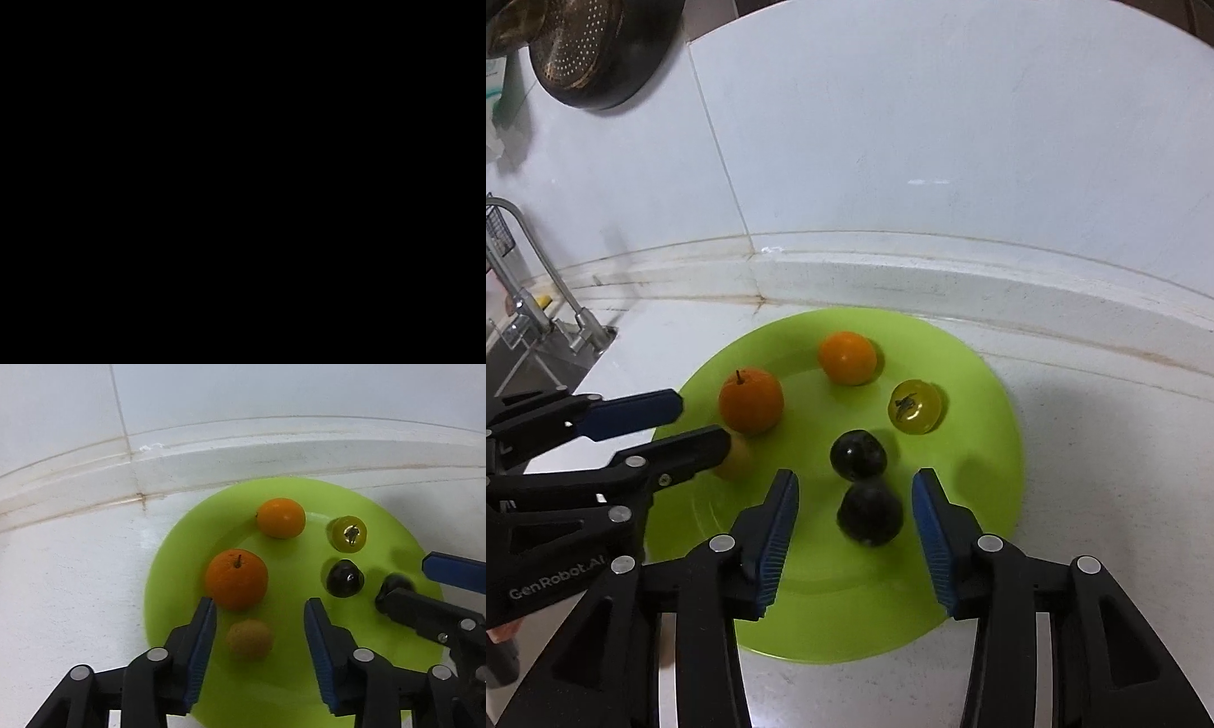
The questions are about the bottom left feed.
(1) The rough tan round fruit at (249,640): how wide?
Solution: approximately 2.8cm
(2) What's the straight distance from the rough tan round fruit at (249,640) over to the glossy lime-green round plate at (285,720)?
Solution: approximately 5.3cm
